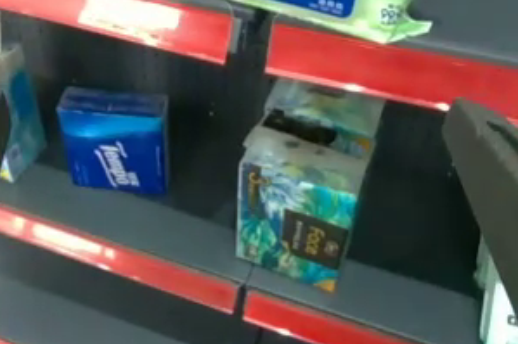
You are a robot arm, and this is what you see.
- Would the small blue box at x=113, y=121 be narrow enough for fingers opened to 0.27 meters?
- Yes.
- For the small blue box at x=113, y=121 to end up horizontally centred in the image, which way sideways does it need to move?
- Right.
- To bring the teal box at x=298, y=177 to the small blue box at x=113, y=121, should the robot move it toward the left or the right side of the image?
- Left.
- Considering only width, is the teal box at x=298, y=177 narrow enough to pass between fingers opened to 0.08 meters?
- No.
